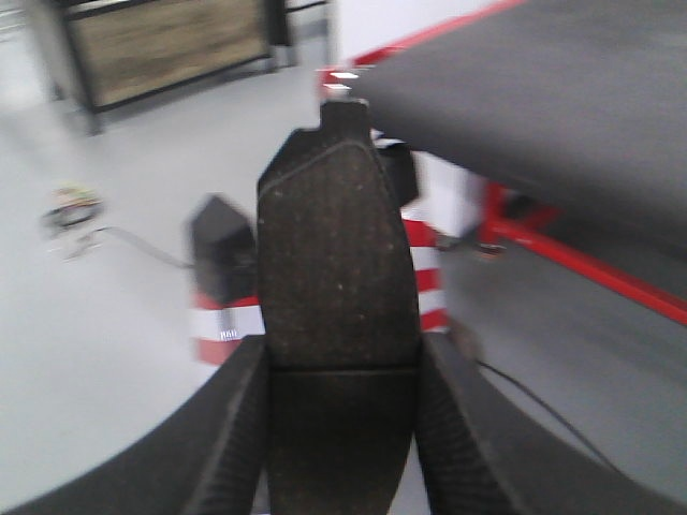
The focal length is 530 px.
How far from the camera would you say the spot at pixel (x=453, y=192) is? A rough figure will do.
Approximately 161 cm
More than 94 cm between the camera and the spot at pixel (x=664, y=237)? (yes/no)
No
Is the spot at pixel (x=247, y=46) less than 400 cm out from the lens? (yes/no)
Yes
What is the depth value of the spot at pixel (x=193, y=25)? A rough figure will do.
Approximately 282 cm
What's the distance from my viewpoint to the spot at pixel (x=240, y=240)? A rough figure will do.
Approximately 92 cm
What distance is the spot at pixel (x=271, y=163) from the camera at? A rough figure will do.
Approximately 12 cm
